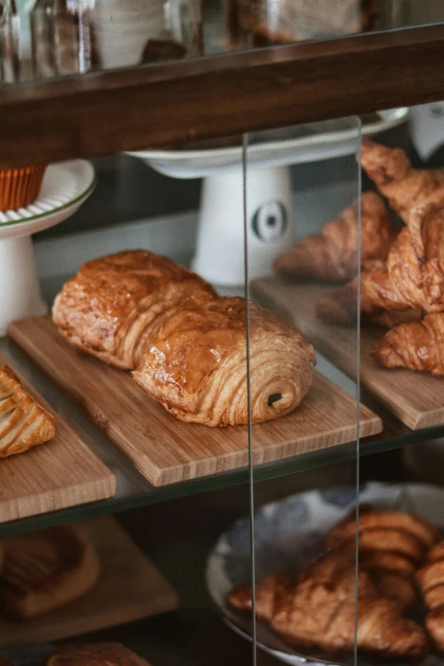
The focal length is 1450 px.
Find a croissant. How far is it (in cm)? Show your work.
Location: (333, 611)
Opposite edges: (235, 588), (425, 637)
Span in the image = sqrt((425 - 235)**2 + (637 - 588)**2) = 196 px
Real span ~ 14.1 cm
Depth = focal length * real span / span in the image = 1450 * 14.1 / 196 = 104.3 cm
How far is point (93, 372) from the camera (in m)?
1.11
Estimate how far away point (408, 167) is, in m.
1.06
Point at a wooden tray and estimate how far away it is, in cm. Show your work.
Location: (180, 437)
Opposite edges: (9, 333), (377, 432)
Span in the image = sqrt((377 - 9)**2 + (432 - 333)**2) = 381 px
Real span ~ 26.6 cm
Depth = focal length * real span / span in the image = 1450 * 26.6 / 381 = 101.2 cm
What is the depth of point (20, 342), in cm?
116.8
